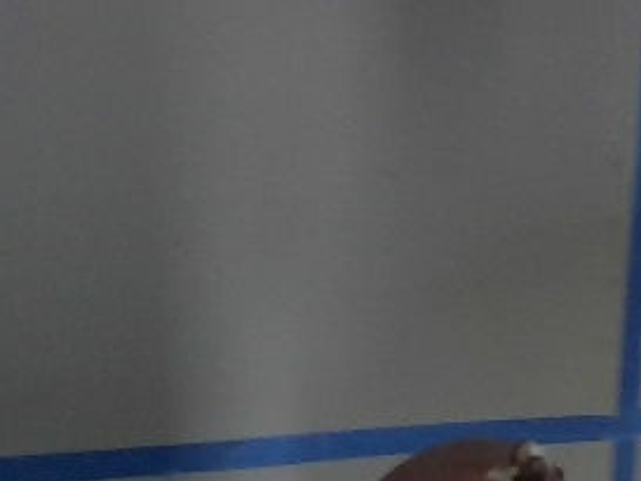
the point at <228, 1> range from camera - 33 cm
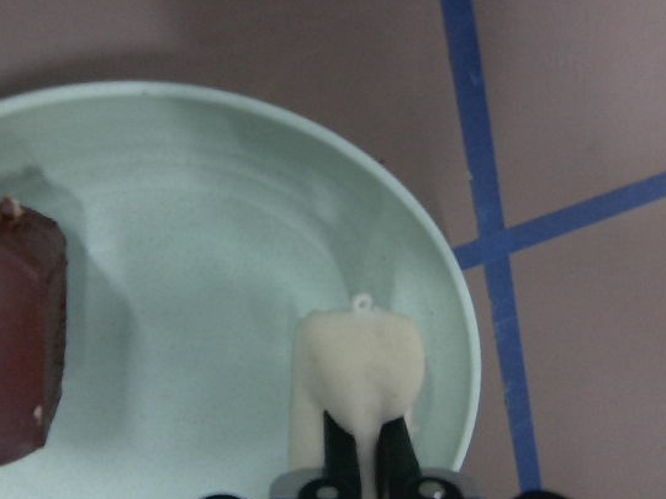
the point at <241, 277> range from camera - 18 cm
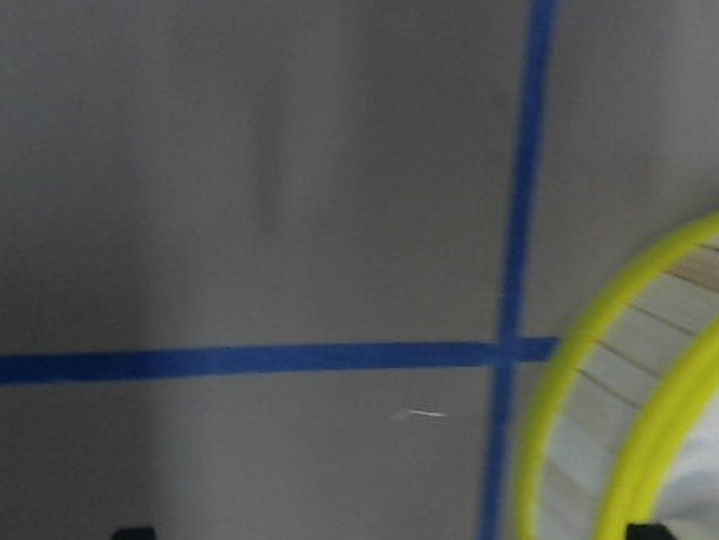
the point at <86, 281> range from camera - 24 cm
